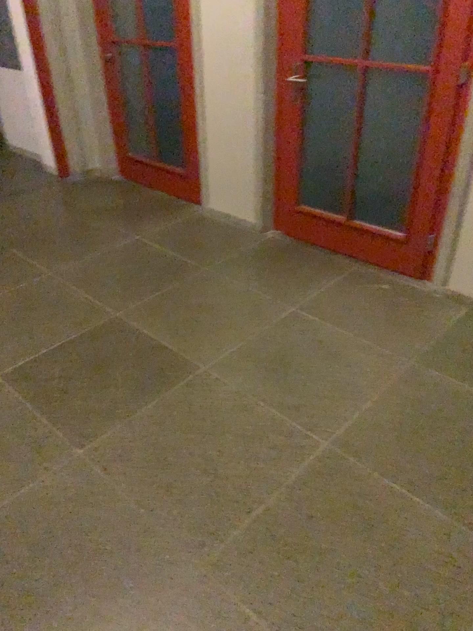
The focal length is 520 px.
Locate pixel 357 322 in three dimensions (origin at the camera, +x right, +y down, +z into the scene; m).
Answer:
(0.63, 0.07, 2.72)

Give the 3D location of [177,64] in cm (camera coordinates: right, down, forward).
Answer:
(-39, -165, 355)

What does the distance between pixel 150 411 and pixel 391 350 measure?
1178 mm

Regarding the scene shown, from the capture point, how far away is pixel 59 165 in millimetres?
4621

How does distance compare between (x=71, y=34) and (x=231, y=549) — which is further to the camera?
(x=71, y=34)

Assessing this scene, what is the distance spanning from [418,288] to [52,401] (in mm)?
2036

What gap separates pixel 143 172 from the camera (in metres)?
4.37

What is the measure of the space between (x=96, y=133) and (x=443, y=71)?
3.00 meters

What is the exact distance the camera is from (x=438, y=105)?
2592 millimetres

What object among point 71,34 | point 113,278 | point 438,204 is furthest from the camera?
point 71,34

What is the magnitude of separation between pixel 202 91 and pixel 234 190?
675 millimetres

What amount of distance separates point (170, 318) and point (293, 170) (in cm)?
129

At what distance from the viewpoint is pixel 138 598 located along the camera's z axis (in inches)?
61.2

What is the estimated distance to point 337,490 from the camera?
186 centimetres

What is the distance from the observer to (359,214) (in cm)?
326

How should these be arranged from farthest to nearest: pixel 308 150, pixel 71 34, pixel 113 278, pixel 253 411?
pixel 71 34 > pixel 308 150 > pixel 113 278 > pixel 253 411

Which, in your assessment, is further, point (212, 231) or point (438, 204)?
point (212, 231)

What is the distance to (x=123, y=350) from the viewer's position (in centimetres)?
258

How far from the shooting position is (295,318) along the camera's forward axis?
2775 mm

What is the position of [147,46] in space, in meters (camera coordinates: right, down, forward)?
(-0.62, -1.86, 3.73)

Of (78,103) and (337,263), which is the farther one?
(78,103)

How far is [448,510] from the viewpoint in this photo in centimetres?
178

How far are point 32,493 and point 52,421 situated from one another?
355mm
